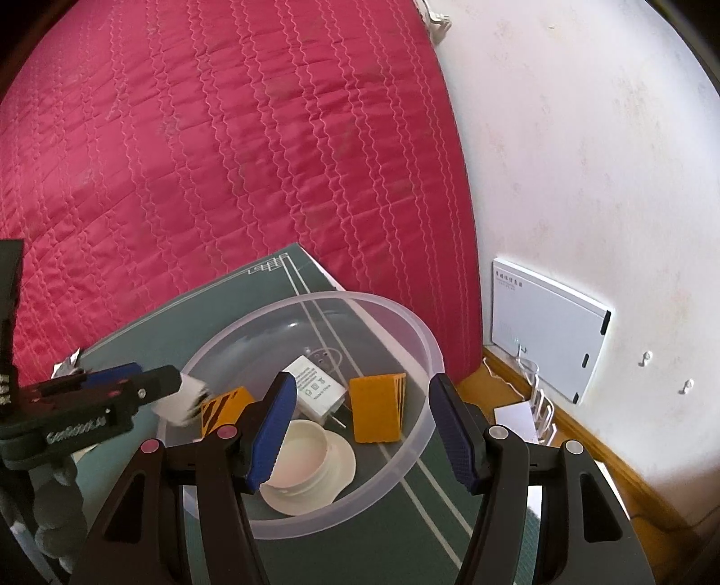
**Question:** Which is farther away in this picture, the point at column 557, row 272 or the point at column 281, row 412?
**Answer:** the point at column 557, row 272

**Question:** If I'm looking through this camera, how far away is the point at column 142, row 402? Report lengths in centimeters.
**Answer:** about 11.9 centimetres

**Question:** Between the point at column 394, row 407 and the point at column 387, row 78, what's the distance? Report lengths in centimeters.
**Answer:** about 69.1 centimetres

